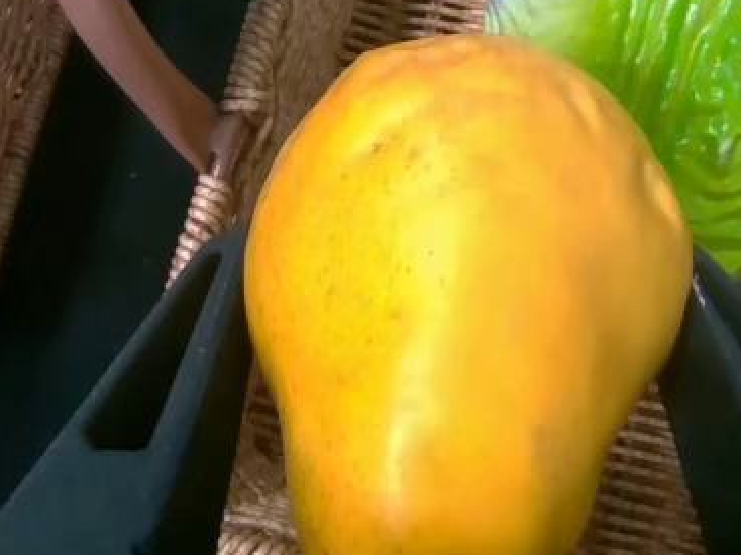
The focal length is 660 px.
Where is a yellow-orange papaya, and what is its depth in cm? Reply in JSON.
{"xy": [461, 311], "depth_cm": 6.9}
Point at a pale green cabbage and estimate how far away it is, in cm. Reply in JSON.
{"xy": [675, 47], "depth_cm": 15.2}
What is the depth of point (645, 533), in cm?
19.5
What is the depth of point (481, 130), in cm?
7.6
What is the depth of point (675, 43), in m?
0.15
